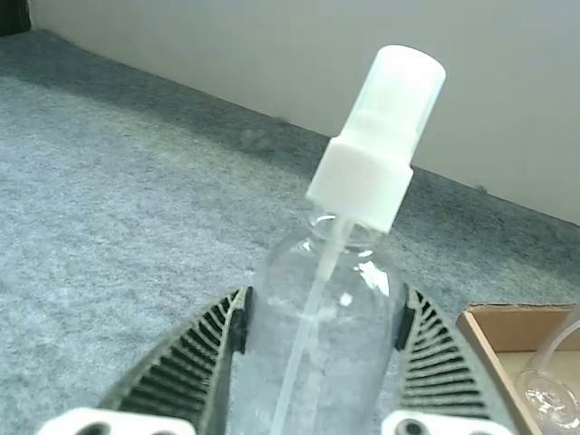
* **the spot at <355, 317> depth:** 11.2 cm
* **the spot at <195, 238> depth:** 30.9 cm
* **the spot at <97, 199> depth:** 32.9 cm
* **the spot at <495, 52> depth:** 37.2 cm
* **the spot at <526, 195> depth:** 41.7 cm
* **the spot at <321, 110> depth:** 47.5 cm
